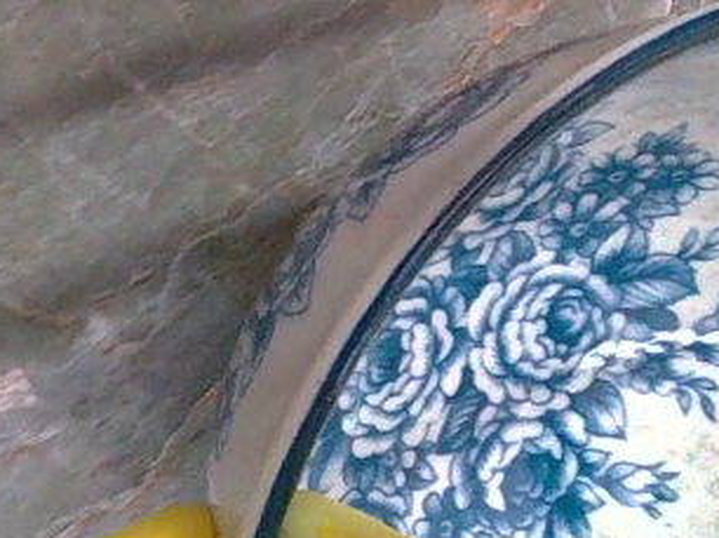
which nearer the point at (81, 236) vs the point at (508, 367) ... The point at (81, 236)
3D distance between the point at (508, 367) and the point at (553, 175) ... 32 mm
the point at (66, 135) depth estimate ... 113 mm
depth to the point at (703, 280) ... 145 mm
farther one between the point at (410, 200) and the point at (553, 175) ... The point at (553, 175)
